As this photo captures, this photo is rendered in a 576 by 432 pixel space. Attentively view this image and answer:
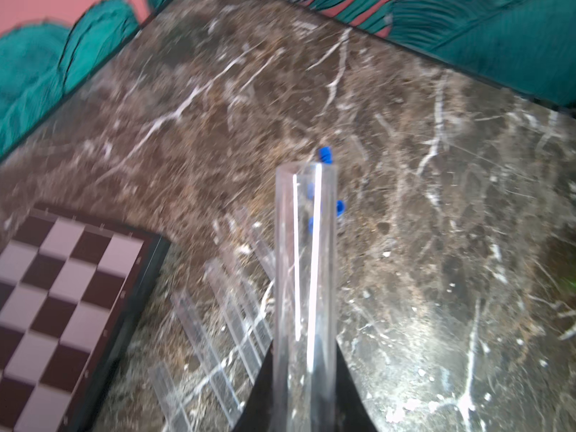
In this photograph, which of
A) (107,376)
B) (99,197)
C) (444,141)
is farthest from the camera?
(444,141)

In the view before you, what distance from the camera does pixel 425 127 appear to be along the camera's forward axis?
0.34 meters

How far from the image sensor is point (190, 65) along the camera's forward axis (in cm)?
37.7

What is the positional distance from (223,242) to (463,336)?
0.930 ft

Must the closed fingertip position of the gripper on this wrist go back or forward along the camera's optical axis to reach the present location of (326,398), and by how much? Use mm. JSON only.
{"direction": "back", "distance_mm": 34}

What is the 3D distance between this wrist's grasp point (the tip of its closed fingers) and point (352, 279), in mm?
194

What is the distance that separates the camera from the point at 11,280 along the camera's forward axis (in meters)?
0.25

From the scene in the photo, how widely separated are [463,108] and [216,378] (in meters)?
0.47

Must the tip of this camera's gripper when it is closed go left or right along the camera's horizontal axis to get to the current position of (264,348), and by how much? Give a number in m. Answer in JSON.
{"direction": "left", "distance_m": 0.028}

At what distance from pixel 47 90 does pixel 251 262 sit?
0.39 meters

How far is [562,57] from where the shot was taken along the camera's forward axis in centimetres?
36.2

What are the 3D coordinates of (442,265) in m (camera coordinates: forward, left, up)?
(0.281, -0.184, -0.055)

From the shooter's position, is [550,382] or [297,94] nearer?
[550,382]

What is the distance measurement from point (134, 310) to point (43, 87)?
1.138ft

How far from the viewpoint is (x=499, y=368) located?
0.811 ft

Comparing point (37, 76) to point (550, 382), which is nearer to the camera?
point (550, 382)

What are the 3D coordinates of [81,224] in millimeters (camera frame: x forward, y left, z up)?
(266, 218, -8)

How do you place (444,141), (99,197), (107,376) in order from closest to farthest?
1. (107,376)
2. (99,197)
3. (444,141)

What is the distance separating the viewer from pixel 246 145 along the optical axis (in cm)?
33.2

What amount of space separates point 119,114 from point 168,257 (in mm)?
213

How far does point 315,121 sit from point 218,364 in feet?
1.00

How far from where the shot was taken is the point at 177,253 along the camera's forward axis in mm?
285

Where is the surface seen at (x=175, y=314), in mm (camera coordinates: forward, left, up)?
(265, 118, -97)

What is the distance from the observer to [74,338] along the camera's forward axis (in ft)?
0.76

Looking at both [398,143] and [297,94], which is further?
[297,94]

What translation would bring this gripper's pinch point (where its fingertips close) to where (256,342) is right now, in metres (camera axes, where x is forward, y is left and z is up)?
(0.159, 0.036, -0.075)

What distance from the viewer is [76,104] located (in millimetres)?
350
